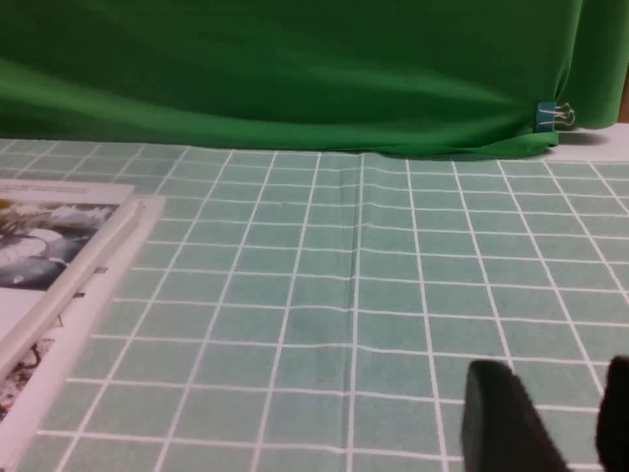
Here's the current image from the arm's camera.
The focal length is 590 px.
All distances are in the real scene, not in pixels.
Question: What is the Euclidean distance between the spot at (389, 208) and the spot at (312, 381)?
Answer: 21.8 cm.

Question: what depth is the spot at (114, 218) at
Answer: 45.4 cm.

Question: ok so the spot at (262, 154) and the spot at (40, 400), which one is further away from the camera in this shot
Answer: The spot at (262, 154).

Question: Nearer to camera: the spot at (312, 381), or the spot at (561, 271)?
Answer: The spot at (312, 381).

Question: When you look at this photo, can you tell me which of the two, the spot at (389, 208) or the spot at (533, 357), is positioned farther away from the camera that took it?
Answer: The spot at (389, 208).

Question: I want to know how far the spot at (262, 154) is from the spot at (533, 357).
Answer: 35.5 cm.

